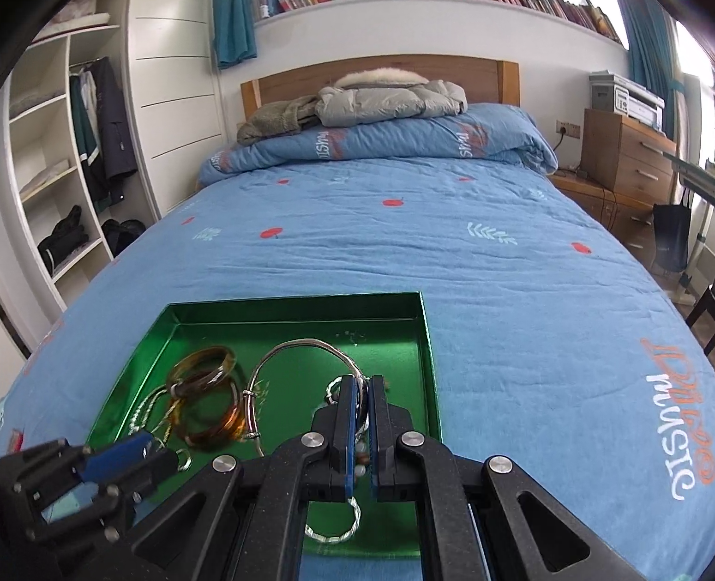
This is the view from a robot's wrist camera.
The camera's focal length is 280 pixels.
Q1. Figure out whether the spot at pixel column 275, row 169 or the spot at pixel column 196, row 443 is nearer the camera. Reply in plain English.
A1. Pretty sure it's the spot at pixel column 196, row 443.

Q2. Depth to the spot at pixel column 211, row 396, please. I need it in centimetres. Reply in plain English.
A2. Looks like 22.0 cm.

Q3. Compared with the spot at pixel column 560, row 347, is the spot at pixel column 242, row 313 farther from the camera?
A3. Yes

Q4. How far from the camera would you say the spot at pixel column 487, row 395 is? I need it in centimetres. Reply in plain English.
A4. Approximately 20.1 cm.

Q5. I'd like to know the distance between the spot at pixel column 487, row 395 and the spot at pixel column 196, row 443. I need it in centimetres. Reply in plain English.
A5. My estimate is 23.6 cm.

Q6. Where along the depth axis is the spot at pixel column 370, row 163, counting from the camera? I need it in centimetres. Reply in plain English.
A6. I'd say 93.8 cm.

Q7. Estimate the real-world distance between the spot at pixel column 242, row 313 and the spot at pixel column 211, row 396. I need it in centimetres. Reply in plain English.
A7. Close to 10.0 cm.

